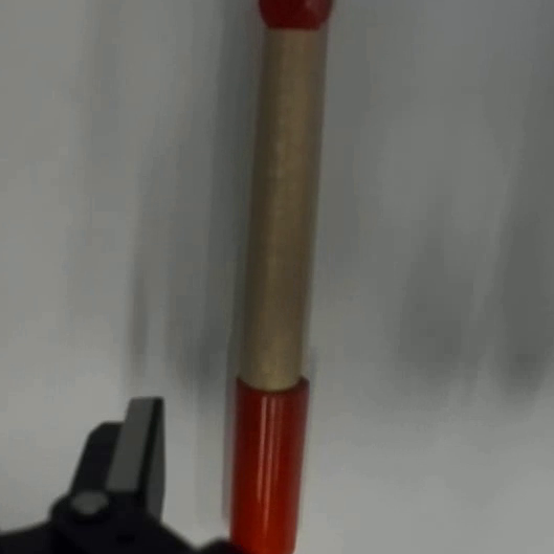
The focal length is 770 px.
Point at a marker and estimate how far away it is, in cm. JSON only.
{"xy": [270, 382], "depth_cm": 17.3}
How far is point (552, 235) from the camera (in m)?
0.170
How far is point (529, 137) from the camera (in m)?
0.163
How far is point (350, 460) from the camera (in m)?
0.190
